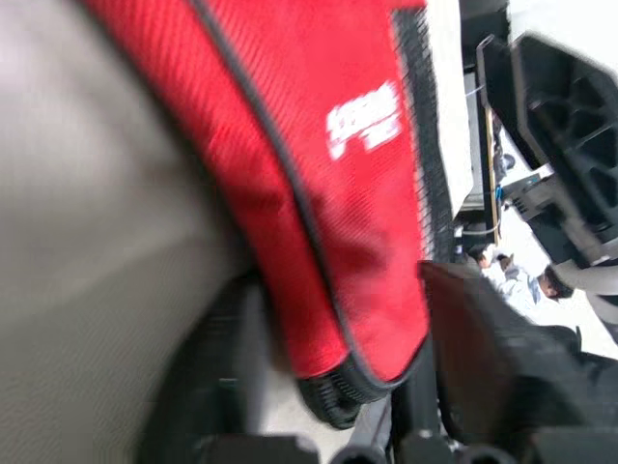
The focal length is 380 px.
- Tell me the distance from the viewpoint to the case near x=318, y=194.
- It's about 3.6 inches away.
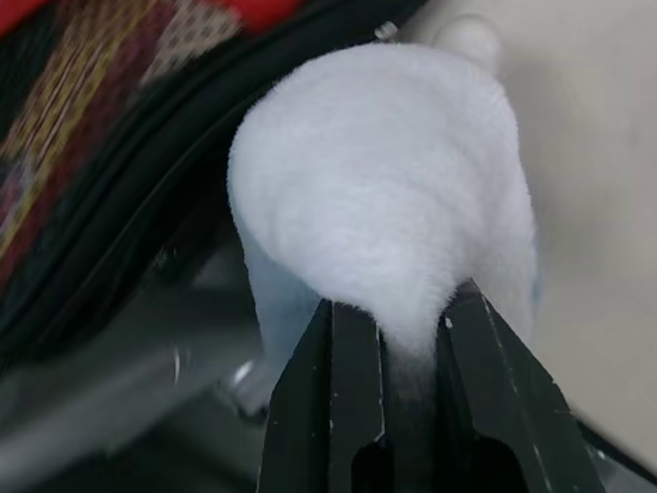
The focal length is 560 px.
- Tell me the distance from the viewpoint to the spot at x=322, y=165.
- It's about 3.2 inches away.
